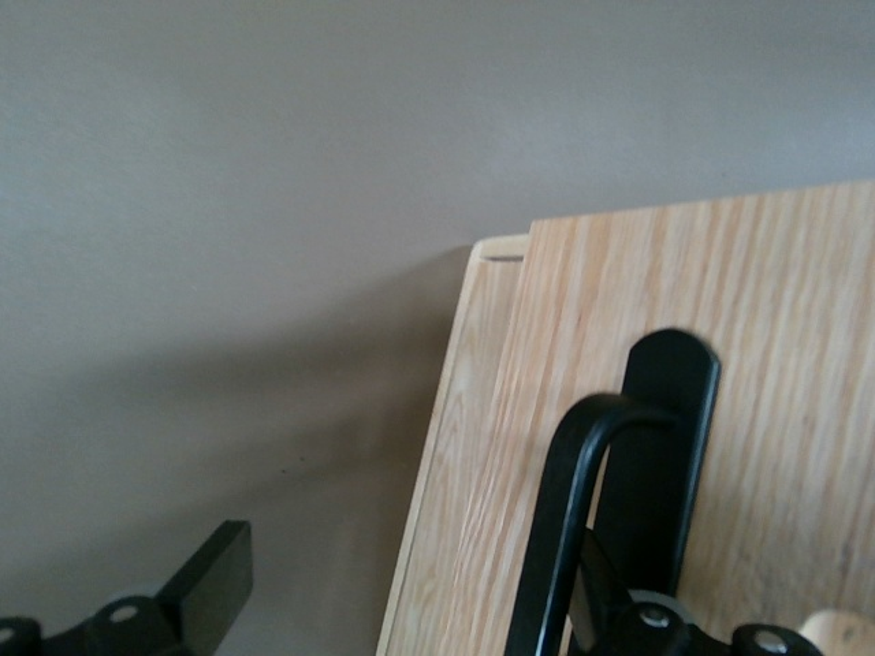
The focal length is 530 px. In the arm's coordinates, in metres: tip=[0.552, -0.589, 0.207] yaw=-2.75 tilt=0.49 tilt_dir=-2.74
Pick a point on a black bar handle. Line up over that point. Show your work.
Black bar handle: pixel (566, 520)
Going straight down, the gripper lands at: (276, 377)
Error right in the picture ~ 0.023 m
Error up in the picture ~ 0.012 m (measured parallel to the ground, though from here the point appears below the landing spot)
Picture right, in the arm's axes = (cos(yaw), sin(yaw)) = (cos(-2.75), sin(-2.75)) = (-0.924, -0.382)
Picture up, in the arm's axes = (-sin(yaw), cos(yaw)) = (0.382, -0.924)
Move = error right * picture right + error up * picture up = 0.023 * (-0.924, -0.382) + 0.012 * (0.382, -0.924) = (-0.017, -0.020) m
Goal = tip + move = (0.552, -0.589) + (-0.017, -0.020) = (0.535, -0.609) m
Distance to move = sqrt((-0.017)**2 + (-0.020)**2) = 0.026 m
Already lined up (within 0.02 m)? 0.026 >= 0.02, so no
